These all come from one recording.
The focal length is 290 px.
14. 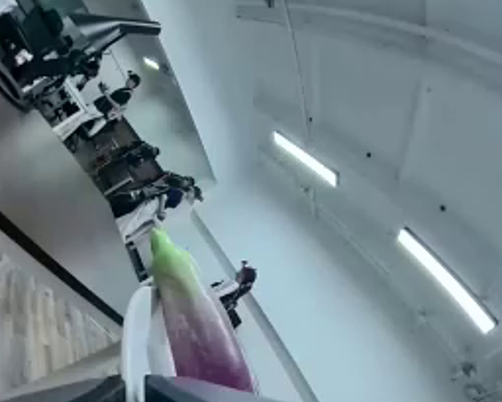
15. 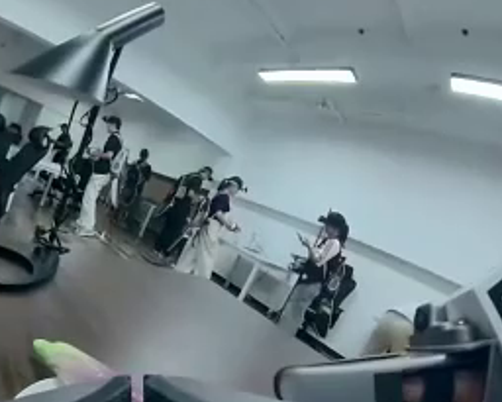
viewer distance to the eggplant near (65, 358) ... 20 cm.
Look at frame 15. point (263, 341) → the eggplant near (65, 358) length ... 51 cm.
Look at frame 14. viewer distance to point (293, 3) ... 340 cm.
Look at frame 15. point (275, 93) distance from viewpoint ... 498 cm.
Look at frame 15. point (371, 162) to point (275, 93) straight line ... 184 cm.
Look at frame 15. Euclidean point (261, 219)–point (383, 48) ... 275 cm.
